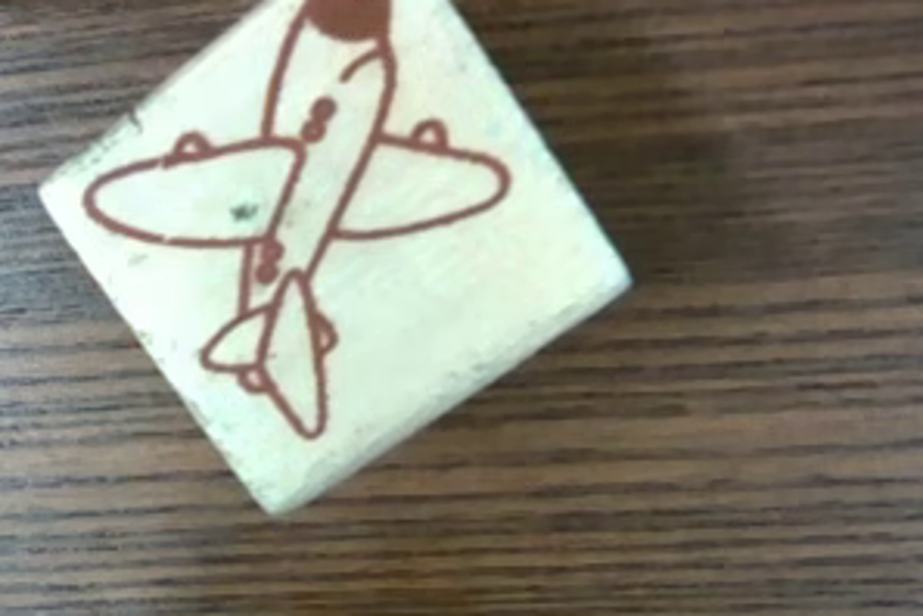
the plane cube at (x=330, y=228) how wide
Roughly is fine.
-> 3 centimetres
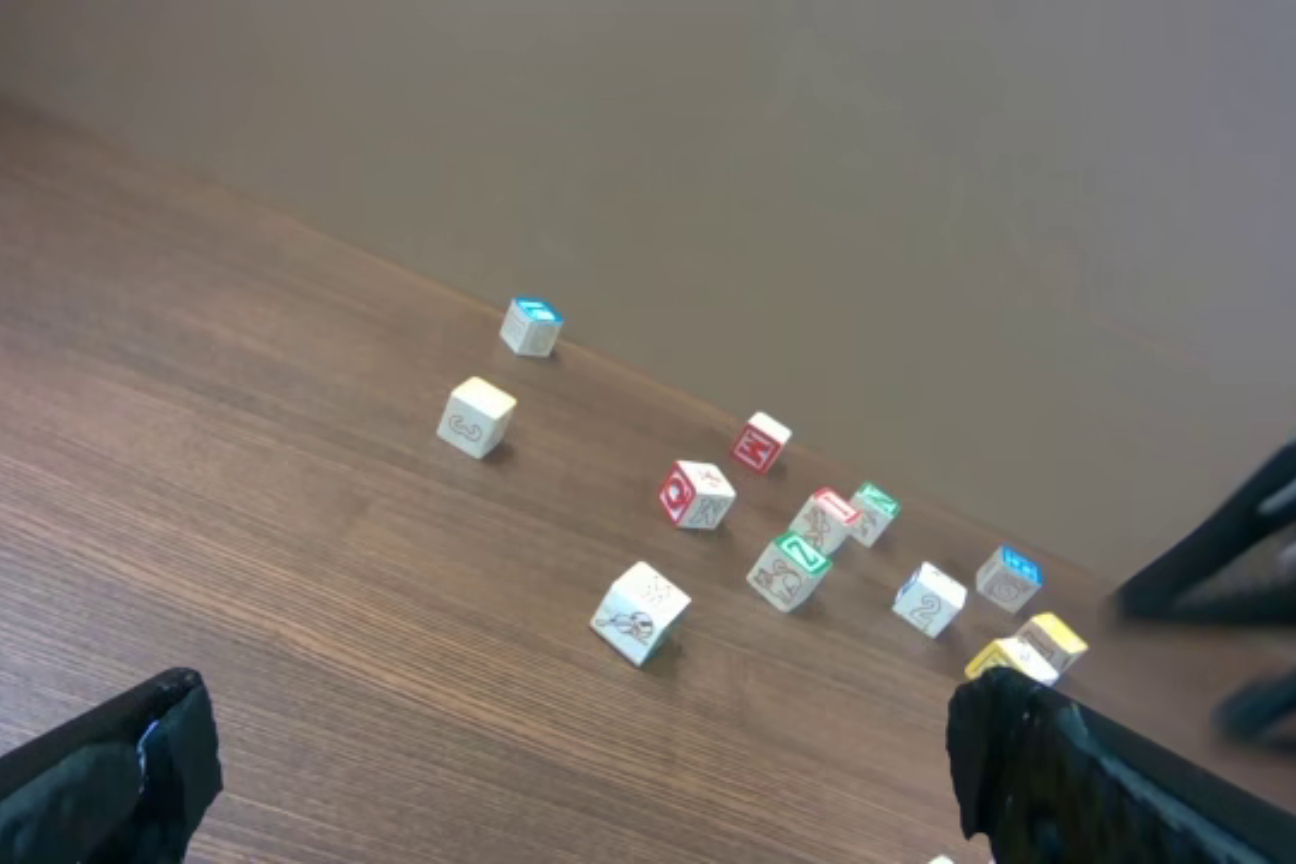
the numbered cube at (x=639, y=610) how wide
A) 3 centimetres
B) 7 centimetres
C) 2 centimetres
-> A
